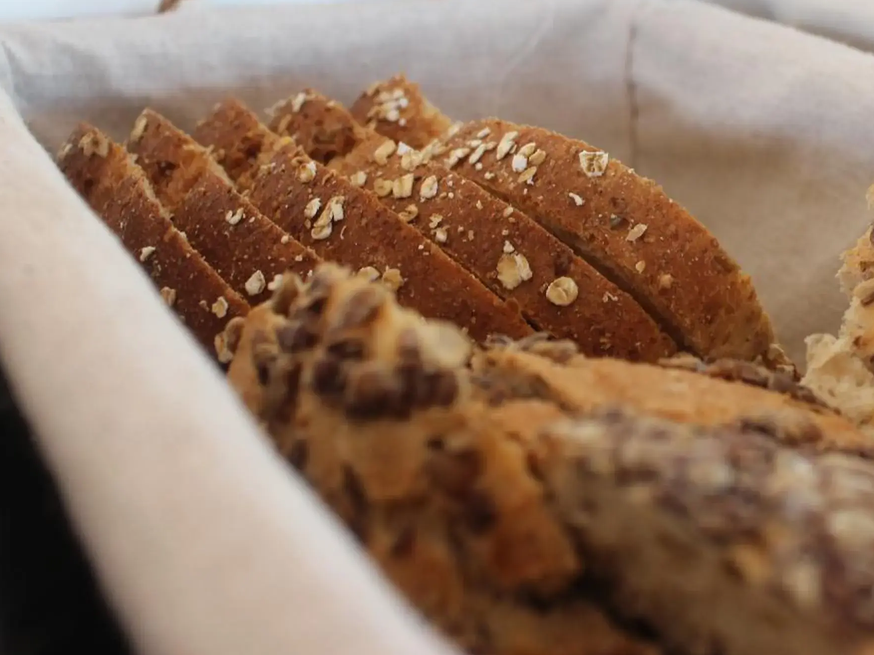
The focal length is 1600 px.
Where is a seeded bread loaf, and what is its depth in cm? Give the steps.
Position in the image: (478, 233)
Edges: (281, 102), (663, 356)
Size in the image = sqrt((663 - 281)^2 + (356 - 102)^2) = 459 px
Physical size: about 11.8 cm
Distance from the camera = focal length * physical size / size in the image = 1600 * 11.8 / 459 = 41.1 cm
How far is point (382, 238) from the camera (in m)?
0.409
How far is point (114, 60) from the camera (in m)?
0.503
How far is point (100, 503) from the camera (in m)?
0.281
